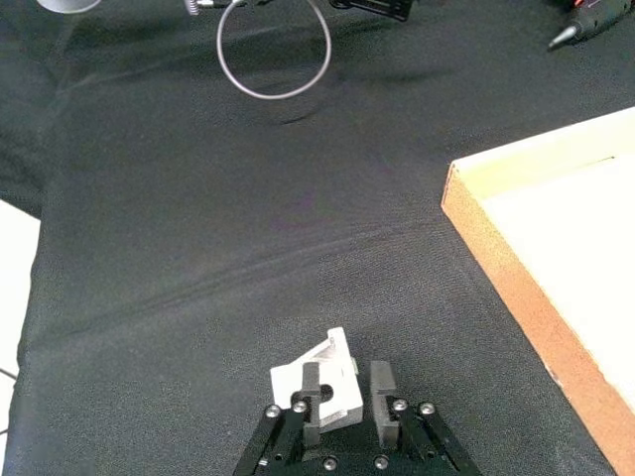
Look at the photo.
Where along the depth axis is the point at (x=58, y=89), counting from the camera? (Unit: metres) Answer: Close to 0.380 metres.
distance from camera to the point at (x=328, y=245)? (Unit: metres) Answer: 0.250 metres or so.
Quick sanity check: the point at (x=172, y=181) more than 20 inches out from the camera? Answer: no
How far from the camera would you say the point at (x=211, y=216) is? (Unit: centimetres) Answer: The camera is 27.1 centimetres from the point at (x=211, y=216).
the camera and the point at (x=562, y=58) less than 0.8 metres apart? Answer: yes
